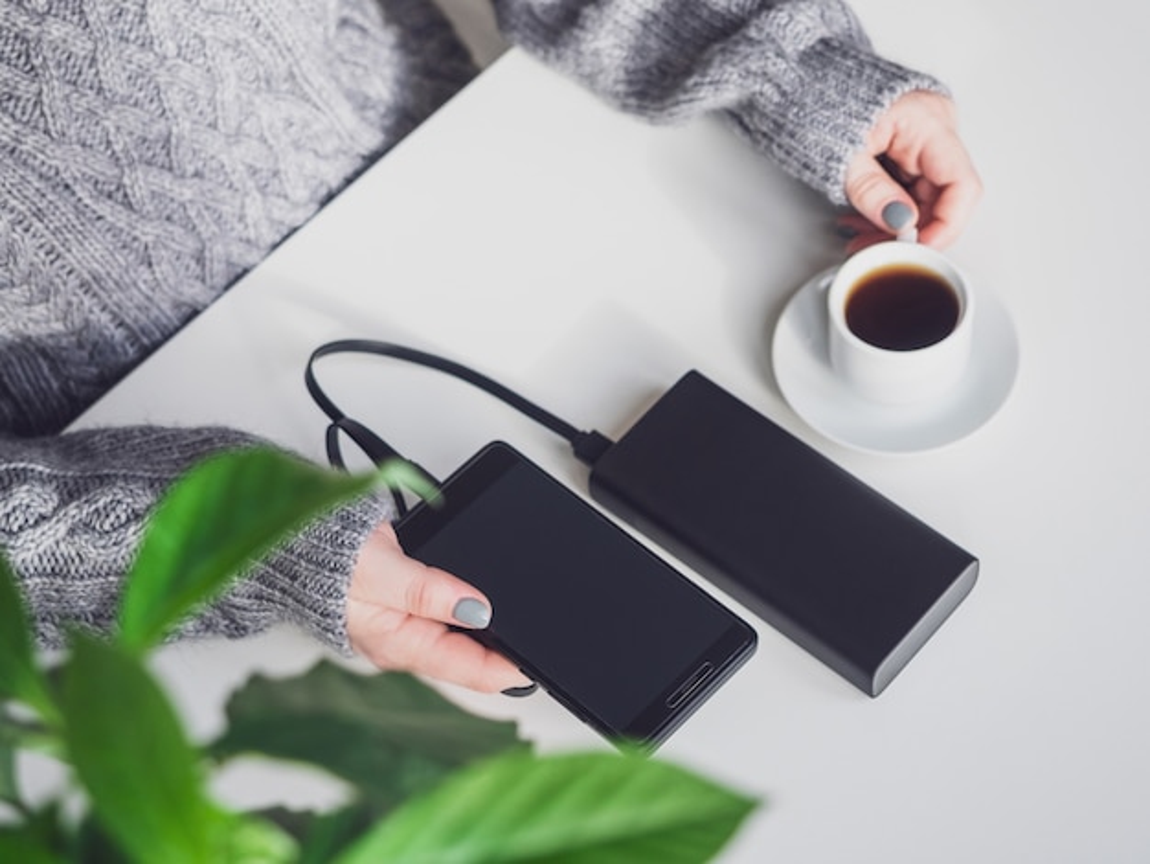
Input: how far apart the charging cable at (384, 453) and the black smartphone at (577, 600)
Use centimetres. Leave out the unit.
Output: 12.0
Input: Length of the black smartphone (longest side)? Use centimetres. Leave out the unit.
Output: 14.4
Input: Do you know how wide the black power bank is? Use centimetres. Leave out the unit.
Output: 7.3
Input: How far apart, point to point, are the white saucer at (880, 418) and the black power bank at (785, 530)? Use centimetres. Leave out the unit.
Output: 7.6
